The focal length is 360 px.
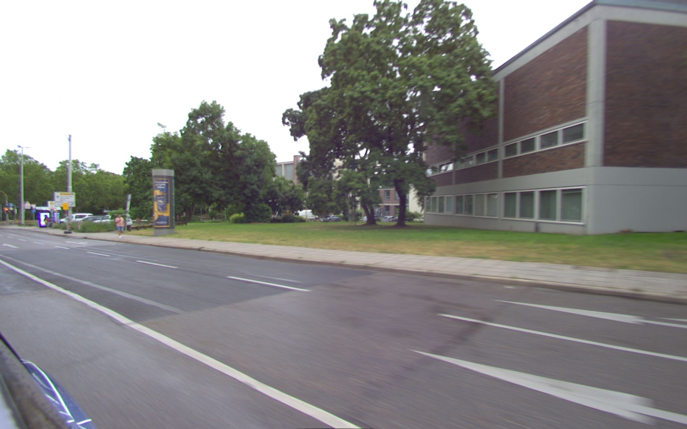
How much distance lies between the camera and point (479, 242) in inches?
502

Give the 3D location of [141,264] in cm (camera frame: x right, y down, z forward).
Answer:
(-652, 164, 1181)

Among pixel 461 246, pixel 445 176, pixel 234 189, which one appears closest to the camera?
pixel 461 246

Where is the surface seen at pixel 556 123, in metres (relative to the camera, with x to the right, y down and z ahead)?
(10.78, -4.29, 17.58)

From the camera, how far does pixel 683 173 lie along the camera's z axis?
1575cm

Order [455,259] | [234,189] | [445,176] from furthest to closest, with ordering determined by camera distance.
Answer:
1. [234,189]
2. [445,176]
3. [455,259]

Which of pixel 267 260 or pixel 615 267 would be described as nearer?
pixel 615 267

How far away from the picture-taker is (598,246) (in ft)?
35.4

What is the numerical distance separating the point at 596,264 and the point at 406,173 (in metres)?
12.0

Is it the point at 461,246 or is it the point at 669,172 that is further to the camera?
the point at 669,172

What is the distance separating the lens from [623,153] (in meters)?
15.4

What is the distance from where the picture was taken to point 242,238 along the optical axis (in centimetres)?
2018

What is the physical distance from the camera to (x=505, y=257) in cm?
1025

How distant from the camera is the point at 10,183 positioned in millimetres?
74918

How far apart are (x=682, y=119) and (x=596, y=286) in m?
14.4

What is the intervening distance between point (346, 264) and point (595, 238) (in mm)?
8838

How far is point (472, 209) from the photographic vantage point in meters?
29.7

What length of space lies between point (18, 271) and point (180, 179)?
28270mm

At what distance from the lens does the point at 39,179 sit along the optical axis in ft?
253

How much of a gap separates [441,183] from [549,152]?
47.2ft

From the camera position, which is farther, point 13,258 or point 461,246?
point 13,258

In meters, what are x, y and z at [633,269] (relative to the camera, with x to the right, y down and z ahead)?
(6.54, 1.21, 7.90)

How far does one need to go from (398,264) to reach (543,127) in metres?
13.5
